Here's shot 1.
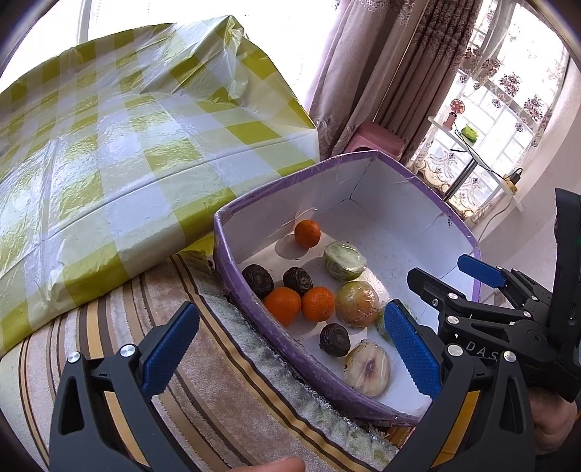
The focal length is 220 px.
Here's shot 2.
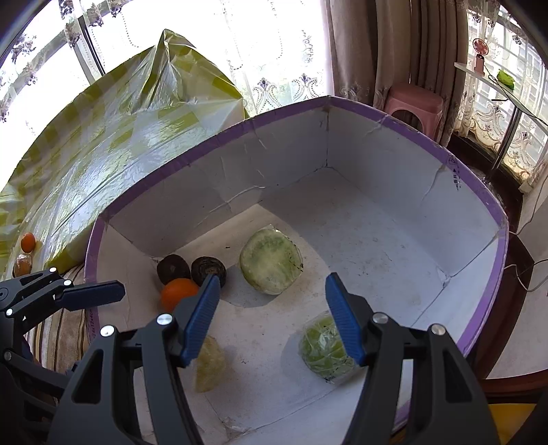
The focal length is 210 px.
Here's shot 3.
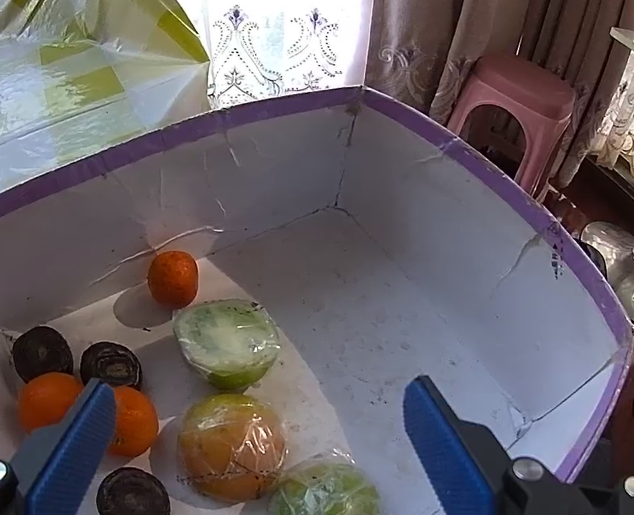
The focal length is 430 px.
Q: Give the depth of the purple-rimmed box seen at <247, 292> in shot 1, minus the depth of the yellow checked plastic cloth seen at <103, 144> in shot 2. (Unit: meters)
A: -0.183 metres
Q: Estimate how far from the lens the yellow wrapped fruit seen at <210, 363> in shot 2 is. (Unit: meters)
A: 0.136 metres
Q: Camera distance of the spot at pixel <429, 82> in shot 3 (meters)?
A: 1.020 metres
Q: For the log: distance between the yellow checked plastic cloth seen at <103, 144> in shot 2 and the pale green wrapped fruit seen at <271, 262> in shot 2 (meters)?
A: 0.442 metres
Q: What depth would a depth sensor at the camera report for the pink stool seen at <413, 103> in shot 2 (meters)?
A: 0.673 metres
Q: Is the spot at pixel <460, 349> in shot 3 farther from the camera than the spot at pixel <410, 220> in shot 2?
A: yep
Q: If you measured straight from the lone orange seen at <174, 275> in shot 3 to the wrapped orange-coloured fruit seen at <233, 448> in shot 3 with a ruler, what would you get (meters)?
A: 0.117 metres
